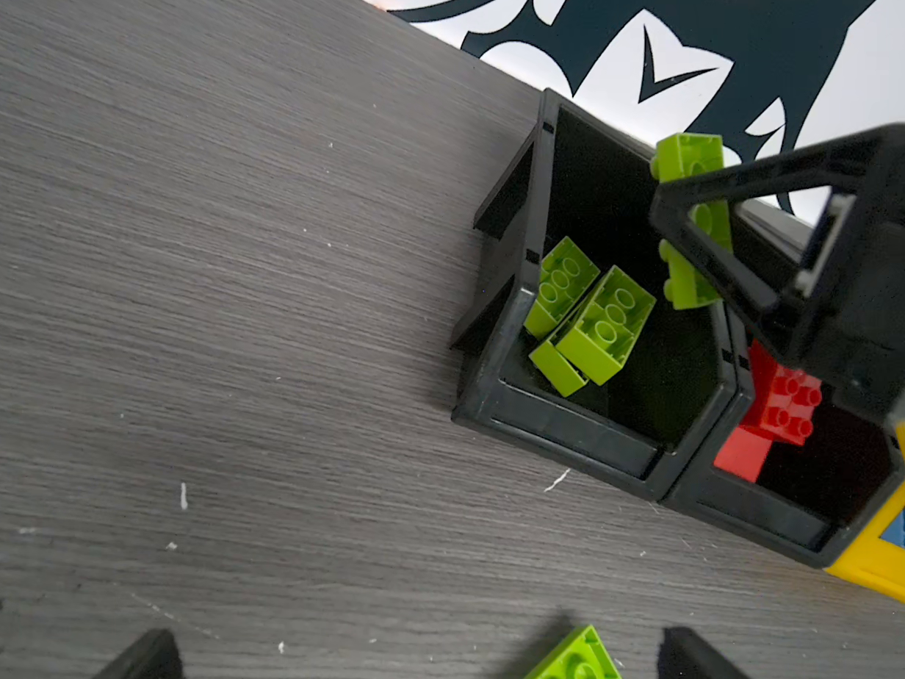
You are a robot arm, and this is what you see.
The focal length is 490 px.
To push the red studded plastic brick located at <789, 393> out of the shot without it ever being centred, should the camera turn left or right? Left.
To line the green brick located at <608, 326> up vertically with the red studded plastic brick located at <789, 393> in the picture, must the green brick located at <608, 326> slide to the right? Yes.
